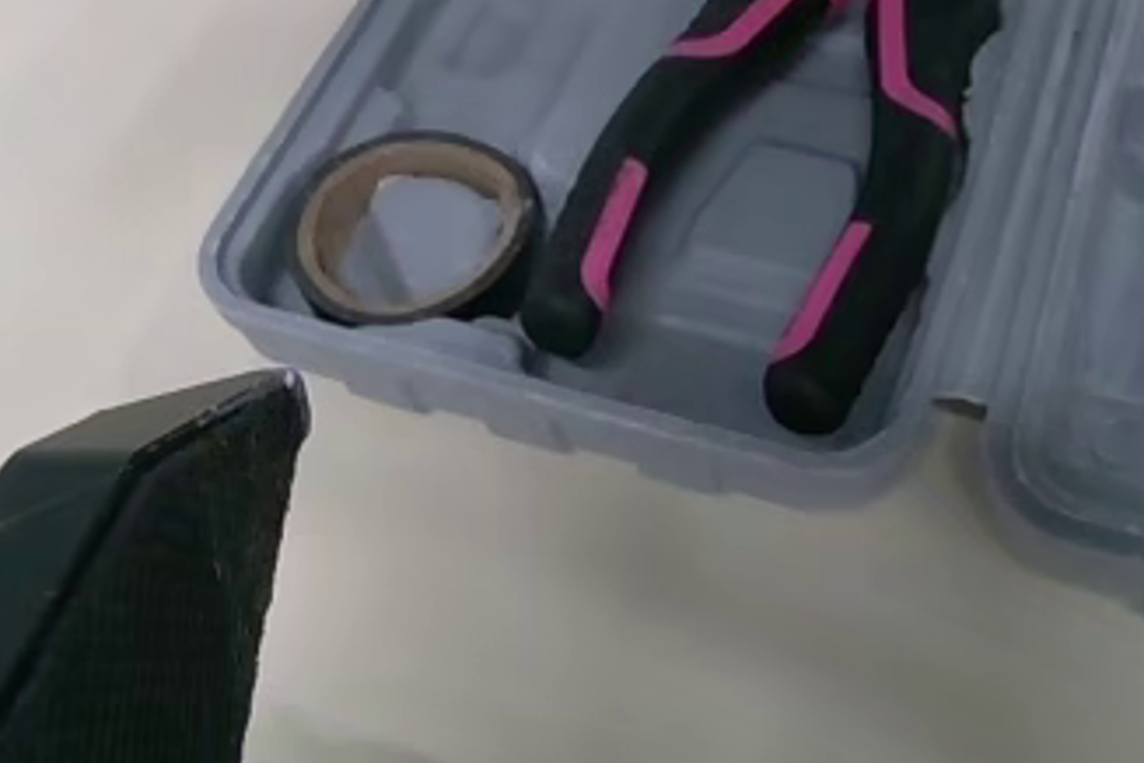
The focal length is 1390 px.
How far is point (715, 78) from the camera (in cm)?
24.2
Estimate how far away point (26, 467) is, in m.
0.075
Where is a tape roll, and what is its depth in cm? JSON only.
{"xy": [439, 155], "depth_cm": 24.6}
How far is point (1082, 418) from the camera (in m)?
0.208
